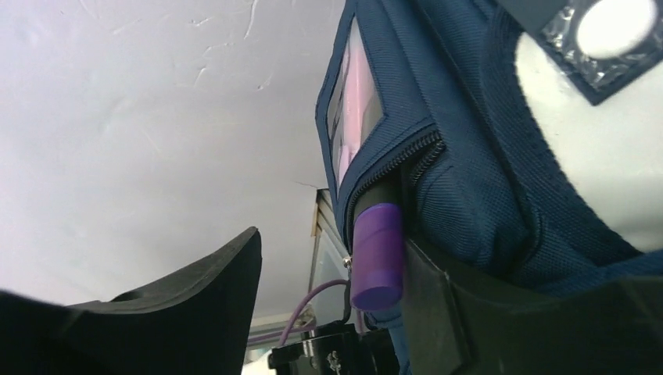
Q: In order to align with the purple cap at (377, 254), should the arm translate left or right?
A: Right.
